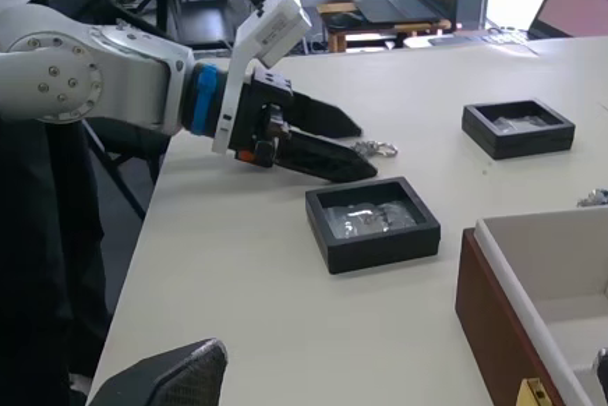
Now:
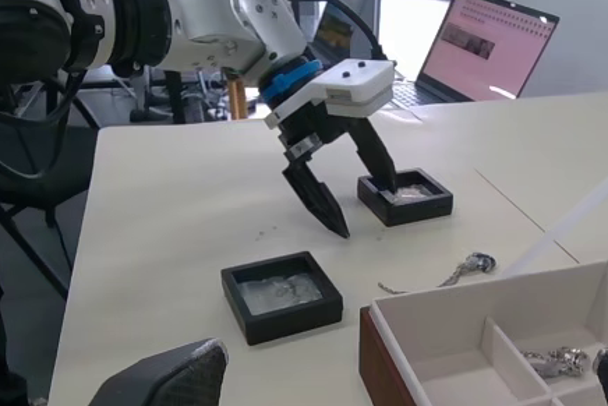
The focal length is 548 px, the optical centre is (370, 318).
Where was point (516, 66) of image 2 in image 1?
out of view
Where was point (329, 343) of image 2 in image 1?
[422, 277]
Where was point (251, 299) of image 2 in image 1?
[336, 225]
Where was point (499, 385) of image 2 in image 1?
out of view
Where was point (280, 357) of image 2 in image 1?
[365, 288]
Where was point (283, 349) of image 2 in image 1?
[369, 279]
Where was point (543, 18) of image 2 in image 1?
out of view
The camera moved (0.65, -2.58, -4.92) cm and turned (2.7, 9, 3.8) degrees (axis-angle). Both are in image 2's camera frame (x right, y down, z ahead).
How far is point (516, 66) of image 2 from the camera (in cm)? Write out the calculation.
Match in image 1: out of view, so can't triangulate
Depth: about 107.5 cm
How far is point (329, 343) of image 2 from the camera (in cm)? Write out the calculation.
Match in image 1: (422, 277)
Lens distortion: small
Without the rotation = (422, 277) rotated by (-2.7, -9, -3.8) degrees = (334, 303)
Parallax in y = 303 - 343 = -40 px
Pixels from centre = 303 - 318 = -15 px
Depth = (focal length * move down - pixels from centre * move ahead) / parallax = (548 * (-2.58) - (-15) * (-4.92)) / (-40) = (-1413.84 - 73.8) / (-40) = -1487.64 / (-40) = 37.2 cm
